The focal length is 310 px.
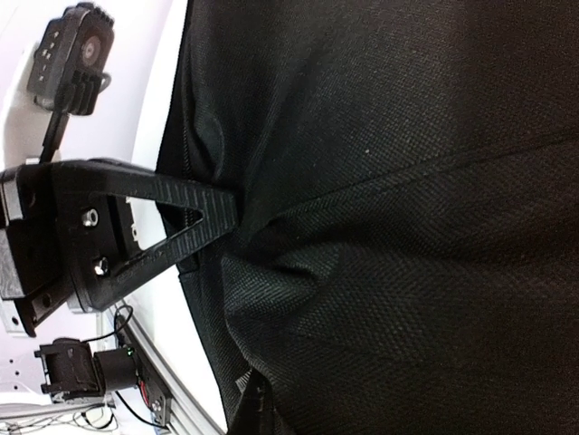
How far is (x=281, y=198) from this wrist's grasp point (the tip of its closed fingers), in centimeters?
6.3

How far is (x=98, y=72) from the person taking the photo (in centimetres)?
13.1

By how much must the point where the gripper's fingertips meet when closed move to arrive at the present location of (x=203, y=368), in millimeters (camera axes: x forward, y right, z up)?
(207, -88, -110)

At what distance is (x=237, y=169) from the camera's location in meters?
0.133

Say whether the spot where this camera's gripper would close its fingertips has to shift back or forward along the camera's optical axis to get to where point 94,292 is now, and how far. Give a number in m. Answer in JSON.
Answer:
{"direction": "forward", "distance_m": 0.021}

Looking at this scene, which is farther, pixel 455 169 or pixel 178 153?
pixel 178 153

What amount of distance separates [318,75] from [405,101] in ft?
0.112

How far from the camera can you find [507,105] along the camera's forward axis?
6.3cm

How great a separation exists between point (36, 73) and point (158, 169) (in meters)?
0.078

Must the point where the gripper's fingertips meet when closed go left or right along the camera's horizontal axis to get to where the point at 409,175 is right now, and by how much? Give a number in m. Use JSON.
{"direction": "right", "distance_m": 0.033}

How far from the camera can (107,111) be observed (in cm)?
42.9

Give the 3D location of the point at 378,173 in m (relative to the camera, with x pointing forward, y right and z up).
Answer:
(0.088, 0.028, 0.013)

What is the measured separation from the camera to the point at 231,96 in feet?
0.403

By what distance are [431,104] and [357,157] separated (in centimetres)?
2.8

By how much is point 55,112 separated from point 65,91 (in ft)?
0.042

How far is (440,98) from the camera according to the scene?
0.249 ft

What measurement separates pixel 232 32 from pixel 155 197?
0.077 meters

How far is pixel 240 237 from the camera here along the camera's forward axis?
0.441ft

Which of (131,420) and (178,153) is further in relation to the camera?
(131,420)

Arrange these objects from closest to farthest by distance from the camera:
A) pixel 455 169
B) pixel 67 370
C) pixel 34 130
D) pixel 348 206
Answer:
pixel 455 169
pixel 348 206
pixel 34 130
pixel 67 370

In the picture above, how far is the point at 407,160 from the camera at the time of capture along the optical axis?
8.2cm

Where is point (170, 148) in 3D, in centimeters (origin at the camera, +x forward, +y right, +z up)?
(14.2, -5.4, 3.4)

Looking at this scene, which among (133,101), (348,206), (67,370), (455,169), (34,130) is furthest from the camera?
(133,101)

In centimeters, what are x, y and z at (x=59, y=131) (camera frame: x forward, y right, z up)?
(12.5, -11.3, 4.3)

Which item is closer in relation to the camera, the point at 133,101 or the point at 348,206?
the point at 348,206

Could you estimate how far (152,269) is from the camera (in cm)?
12.5
